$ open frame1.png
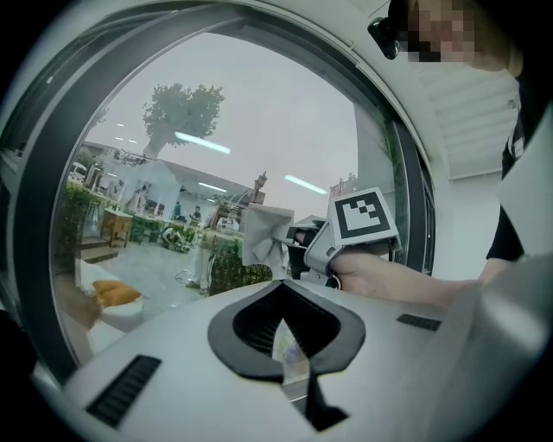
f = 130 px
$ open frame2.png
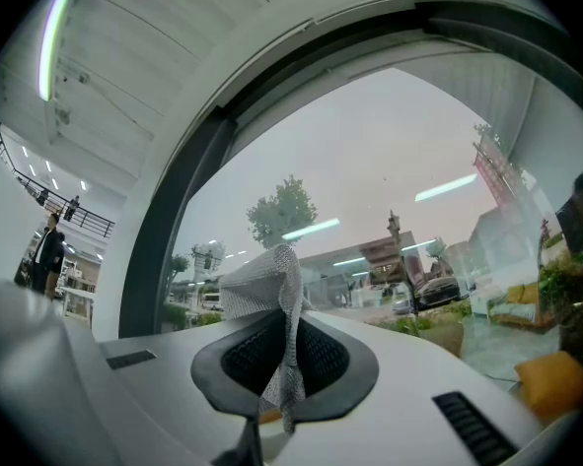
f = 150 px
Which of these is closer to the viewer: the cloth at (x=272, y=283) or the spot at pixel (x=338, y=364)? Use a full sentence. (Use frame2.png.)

Of the cloth at (x=272, y=283) and the spot at pixel (x=338, y=364), nearest the camera position is the spot at pixel (x=338, y=364).

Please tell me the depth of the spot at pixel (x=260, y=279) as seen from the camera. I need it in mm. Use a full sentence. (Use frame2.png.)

The range from the camera to the spot at pixel (x=260, y=279) is 99 mm.

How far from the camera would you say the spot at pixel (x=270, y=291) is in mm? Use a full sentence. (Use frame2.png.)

From the lens, the spot at pixel (x=270, y=291) is about 100 mm away.

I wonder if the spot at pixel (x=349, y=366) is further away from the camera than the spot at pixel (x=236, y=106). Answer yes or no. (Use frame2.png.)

no

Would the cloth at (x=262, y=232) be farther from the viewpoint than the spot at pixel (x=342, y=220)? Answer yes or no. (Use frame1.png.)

yes

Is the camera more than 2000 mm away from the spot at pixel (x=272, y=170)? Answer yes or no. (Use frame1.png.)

no

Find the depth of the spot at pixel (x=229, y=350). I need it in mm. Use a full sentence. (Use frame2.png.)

The estimated depth of the spot at pixel (x=229, y=350) from the camera is 68 mm.

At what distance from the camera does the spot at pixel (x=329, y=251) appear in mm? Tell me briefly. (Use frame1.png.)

The depth of the spot at pixel (x=329, y=251) is 140 mm.

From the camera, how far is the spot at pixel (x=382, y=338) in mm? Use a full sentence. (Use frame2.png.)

The spot at pixel (x=382, y=338) lies at roughly 72 mm from the camera.

